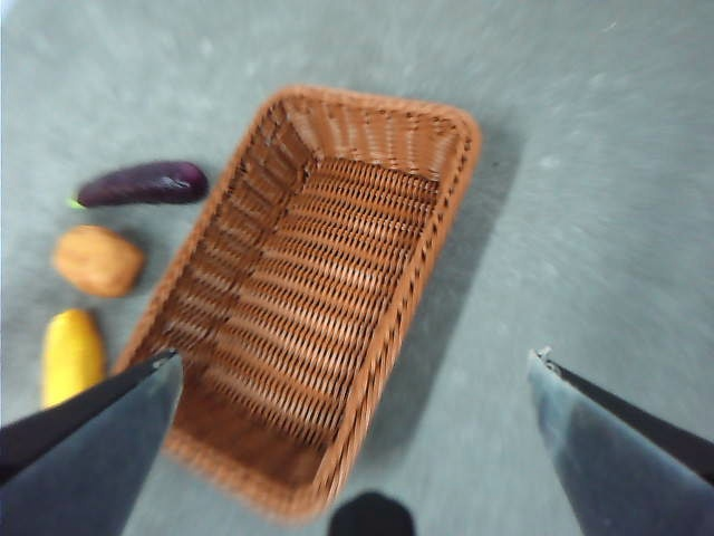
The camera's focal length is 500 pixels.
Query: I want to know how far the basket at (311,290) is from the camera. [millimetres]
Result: Its depth is about 398 mm.
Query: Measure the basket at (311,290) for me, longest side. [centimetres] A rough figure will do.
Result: 29 cm.
